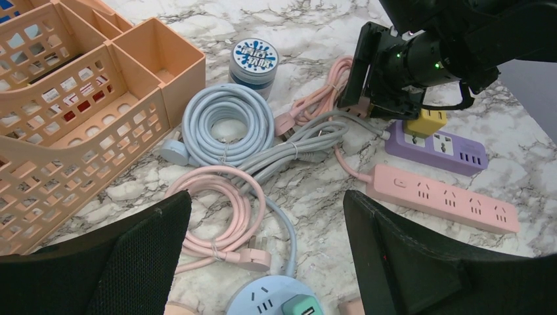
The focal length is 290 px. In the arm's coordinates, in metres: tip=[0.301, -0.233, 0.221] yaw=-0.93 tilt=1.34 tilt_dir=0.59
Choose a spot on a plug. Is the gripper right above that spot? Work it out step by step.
Plug: pixel (254, 262)
Going straight down, the gripper lands at: (234, 252)
Gap right in the picture ≈ 0.020 m
Gap up in the picture ≈ -0.013 m
Picture right, in the arm's axes = (cos(yaw), sin(yaw)) = (cos(-0.93), sin(-0.93)) = (0.598, -0.802)
Picture up, in the arm's axes = (-sin(yaw), cos(yaw)) = (0.802, 0.598)
Move = gap right × picture right + gap up × picture up = 0.020 × (0.598, -0.802) + (-0.013) × (0.802, 0.598) = (0.002, -0.024) m
Target = tip + move = (0.301, -0.233) + (0.002, -0.024) = (0.303, -0.257) m
Length of the move = √(0.002² + (-0.024)²) = 0.024 m
Lined up (within 0.02 m)? 0.024 ≥ 0.02, so no
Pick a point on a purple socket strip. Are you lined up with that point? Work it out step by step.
Purple socket strip: pixel (445, 151)
Going straight down, the gripper lands at: (234, 252)
Gap right in the picture ≈ 0.307 m
Gap up in the picture ≈ 0.154 m
Picture right, in the arm's axes = (cos(yaw), sin(yaw)) = (cos(-0.93), sin(-0.93)) = (0.598, -0.802)
Picture up, in the arm's axes = (-sin(yaw), cos(yaw)) = (0.802, 0.598)
Move = gap right × picture right + gap up × picture up = 0.307 × (0.598, -0.802) + 0.154 × (0.802, 0.598) = (0.307, -0.154) m
Target = tip + move = (0.301, -0.233) + (0.307, -0.154) = (0.608, -0.387) m
Length of the move = √(0.307² + (-0.154)²) = 0.343 m
Lined up (within 0.02 m)? 0.343 ≥ 0.02, so no
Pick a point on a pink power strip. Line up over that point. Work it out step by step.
Pink power strip: pixel (399, 187)
Going straight down, the gripper lands at: (234, 252)
Gap right in the picture ≈ 0.216 m
Gap up in the picture ≈ 0.089 m
Picture right, in the arm's axes = (cos(yaw), sin(yaw)) = (cos(-0.93), sin(-0.93)) = (0.598, -0.802)
Picture up, in the arm's axes = (-sin(yaw), cos(yaw)) = (0.802, 0.598)
Move = gap right × picture right + gap up × picture up = 0.216 × (0.598, -0.802) + 0.089 × (0.802, 0.598) = (0.201, -0.120) m
Target = tip + move = (0.301, -0.233) + (0.201, -0.120) = (0.502, -0.353) m
Length of the move = √(0.201² + (-0.120)²) = 0.234 m
Lined up before moving (within 0.02 m)? 0.234 ≥ 0.02, so no
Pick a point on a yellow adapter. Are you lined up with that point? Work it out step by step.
Yellow adapter: pixel (422, 127)
Going straight down, the gripper lands at: (234, 252)
Gap right in the picture ≈ 0.252 m
Gap up in the picture ≈ 0.172 m
Picture right, in the arm's axes = (cos(yaw), sin(yaw)) = (cos(-0.93), sin(-0.93)) = (0.598, -0.802)
Picture up, in the arm's axes = (-sin(yaw), cos(yaw)) = (0.802, 0.598)
Move = gap right × picture right + gap up × picture up = 0.252 × (0.598, -0.802) + 0.172 × (0.802, 0.598) = (0.289, -0.099) m
Target = tip + move = (0.301, -0.233) + (0.289, -0.099) = (0.590, -0.332) m
Length of the move = √(0.289² + (-0.099)²) = 0.305 m
Lined up (within 0.02 m)? 0.305 ≥ 0.02, so no
